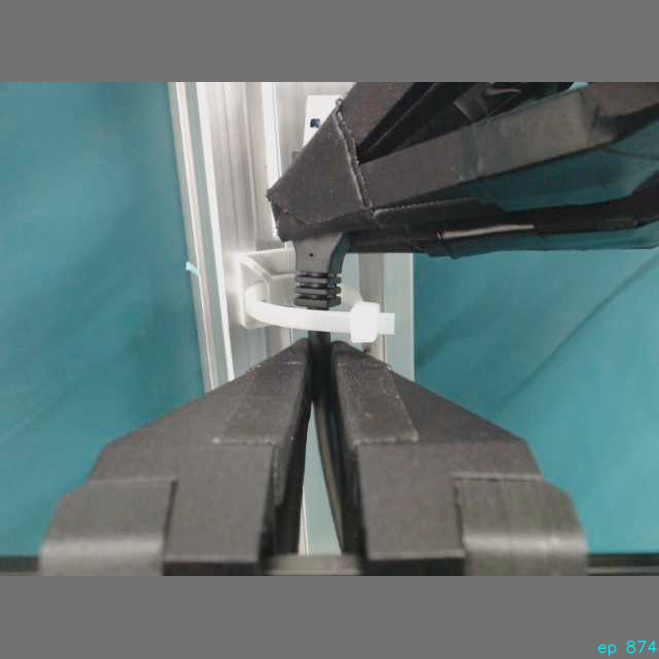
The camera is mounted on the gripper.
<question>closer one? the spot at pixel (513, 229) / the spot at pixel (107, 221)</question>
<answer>the spot at pixel (513, 229)</answer>
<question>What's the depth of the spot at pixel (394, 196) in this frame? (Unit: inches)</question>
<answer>4.5 in</answer>
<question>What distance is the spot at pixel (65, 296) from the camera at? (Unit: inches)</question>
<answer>7.0 in</answer>
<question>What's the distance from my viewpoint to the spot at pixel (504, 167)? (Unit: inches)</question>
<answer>3.8 in</answer>
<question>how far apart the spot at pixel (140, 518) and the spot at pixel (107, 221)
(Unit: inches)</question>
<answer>4.9 in</answer>
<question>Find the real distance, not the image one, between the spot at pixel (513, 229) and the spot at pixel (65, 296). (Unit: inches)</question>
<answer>4.6 in</answer>
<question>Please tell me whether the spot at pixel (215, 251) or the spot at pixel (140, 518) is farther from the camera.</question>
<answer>the spot at pixel (215, 251)</answer>
